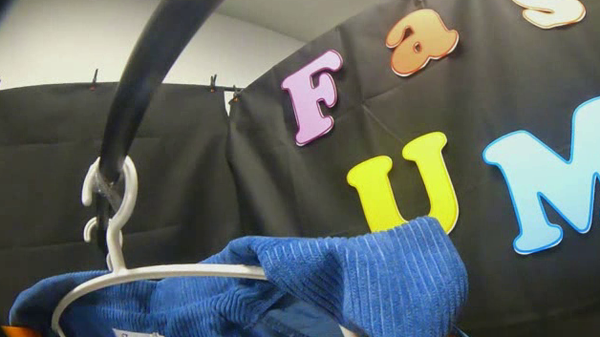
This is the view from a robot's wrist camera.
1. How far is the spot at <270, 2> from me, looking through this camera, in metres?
2.299 metres
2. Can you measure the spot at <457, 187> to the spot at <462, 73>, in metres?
0.333 metres
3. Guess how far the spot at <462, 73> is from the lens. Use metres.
0.650 metres
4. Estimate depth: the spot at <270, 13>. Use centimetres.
245.3 centimetres
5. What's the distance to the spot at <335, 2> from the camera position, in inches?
94.3 inches
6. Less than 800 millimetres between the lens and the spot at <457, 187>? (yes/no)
yes
